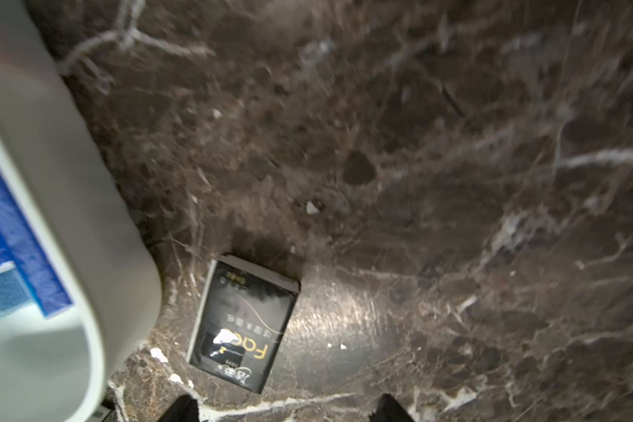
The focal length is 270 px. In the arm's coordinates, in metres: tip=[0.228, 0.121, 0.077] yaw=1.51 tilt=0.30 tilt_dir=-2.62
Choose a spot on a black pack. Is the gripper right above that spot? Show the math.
Black pack: at (243, 324)
Where the gripper would land: (303, 314)
Error right in the picture ≈ -0.029 m
Error up in the picture ≈ 0.003 m
Picture right, in the arm's axes = (cos(yaw), sin(yaw)) = (cos(1.51), sin(1.51)) = (0.061, 0.998)
Picture up, in the arm's axes = (-sin(yaw), cos(yaw)) = (-0.998, 0.061)
Move = error right · picture right + error up · picture up = -0.029 · (0.061, 0.998) + 0.003 · (-0.998, 0.061) = (-0.005, -0.029) m
Target = tip + move = (0.228, 0.121) + (-0.005, -0.029) = (0.223, 0.092) m
Length of the move = √((-0.005)² + (-0.029)²) = 0.029 m
Lined up (within 0.02 m)? 0.029 ≥ 0.02, so no
